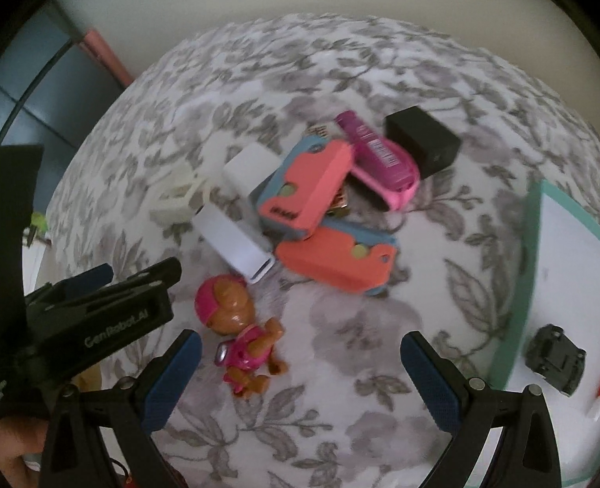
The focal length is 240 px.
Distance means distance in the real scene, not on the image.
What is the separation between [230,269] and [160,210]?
8.2cm

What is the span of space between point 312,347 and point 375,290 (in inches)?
2.13

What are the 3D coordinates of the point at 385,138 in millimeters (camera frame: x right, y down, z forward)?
(73, -92, 185)

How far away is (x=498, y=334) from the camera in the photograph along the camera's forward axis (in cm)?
11.7

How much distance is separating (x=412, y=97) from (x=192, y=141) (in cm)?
24.5

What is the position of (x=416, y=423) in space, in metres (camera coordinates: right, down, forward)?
(0.077, 0.116, 0.112)

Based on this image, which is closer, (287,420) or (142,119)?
(287,420)

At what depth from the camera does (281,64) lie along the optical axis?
0.27 m

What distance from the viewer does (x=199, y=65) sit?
0.34m

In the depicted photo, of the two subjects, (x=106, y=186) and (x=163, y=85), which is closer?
(x=106, y=186)

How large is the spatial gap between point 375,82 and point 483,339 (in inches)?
10.27

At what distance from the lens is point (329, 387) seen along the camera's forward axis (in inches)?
5.31

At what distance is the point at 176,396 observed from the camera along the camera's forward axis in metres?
0.07

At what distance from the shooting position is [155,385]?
6.0 cm

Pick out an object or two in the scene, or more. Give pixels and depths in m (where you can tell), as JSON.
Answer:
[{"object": "black toy car", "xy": [556, 358]}, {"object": "black box", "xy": [423, 141], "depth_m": 0.146}, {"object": "pink case", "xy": [381, 159], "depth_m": 0.151}, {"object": "pink toy puppy", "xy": [238, 326], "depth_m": 0.133}]

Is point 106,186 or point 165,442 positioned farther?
point 106,186

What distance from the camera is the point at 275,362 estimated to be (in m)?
0.14

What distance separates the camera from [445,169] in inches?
6.52
